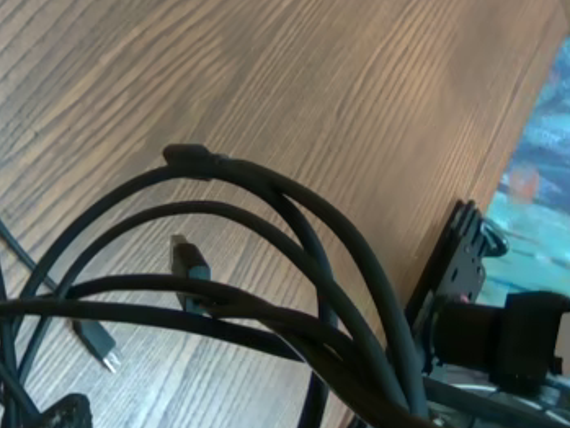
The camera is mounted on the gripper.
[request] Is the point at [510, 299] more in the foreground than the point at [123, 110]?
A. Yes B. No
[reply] B
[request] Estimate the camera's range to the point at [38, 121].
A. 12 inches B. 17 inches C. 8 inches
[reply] A
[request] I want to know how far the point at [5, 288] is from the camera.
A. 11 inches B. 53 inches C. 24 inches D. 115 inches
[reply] A
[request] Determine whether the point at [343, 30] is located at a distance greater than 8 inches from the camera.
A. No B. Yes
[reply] B
